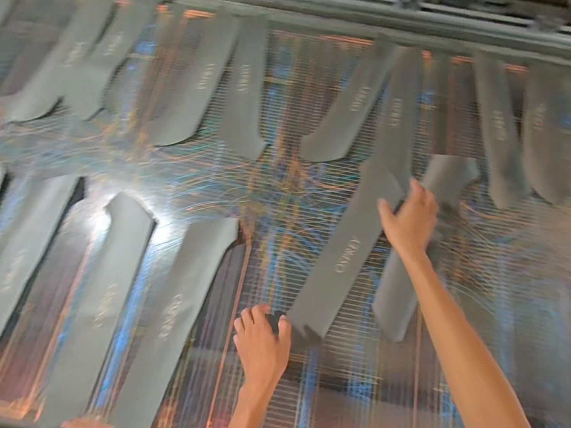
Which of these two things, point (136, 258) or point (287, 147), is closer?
point (136, 258)

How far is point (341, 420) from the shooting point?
52.4 cm

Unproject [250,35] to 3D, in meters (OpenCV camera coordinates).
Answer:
(-0.101, -0.509, 0.767)

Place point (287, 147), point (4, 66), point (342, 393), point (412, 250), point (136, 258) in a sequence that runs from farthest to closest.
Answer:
point (4, 66), point (287, 147), point (136, 258), point (342, 393), point (412, 250)

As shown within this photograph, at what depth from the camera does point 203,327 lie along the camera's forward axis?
1.833 feet

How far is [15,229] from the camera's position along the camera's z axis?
0.60 metres

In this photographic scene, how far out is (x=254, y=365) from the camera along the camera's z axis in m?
0.43

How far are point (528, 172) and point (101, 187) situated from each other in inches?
40.69

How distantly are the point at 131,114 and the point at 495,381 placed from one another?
902 mm

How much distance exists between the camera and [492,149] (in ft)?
2.19

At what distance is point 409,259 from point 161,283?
19.55 inches

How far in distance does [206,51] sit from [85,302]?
0.70 metres

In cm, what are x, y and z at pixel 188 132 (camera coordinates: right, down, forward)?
(-24.6, -20.9, 68.6)

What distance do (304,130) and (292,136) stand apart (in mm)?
36

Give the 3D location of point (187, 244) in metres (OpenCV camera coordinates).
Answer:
(-0.218, 0.068, 0.601)

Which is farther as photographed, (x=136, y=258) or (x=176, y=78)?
(x=176, y=78)

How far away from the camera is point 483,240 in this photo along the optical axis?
632mm

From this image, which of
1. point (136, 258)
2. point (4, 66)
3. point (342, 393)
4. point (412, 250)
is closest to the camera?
point (412, 250)

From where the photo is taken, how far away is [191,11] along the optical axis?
2.589 feet

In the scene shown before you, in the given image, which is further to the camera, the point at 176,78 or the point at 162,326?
the point at 176,78

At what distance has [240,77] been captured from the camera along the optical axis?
73.0cm

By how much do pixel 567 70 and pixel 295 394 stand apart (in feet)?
3.56

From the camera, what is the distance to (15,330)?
542 millimetres
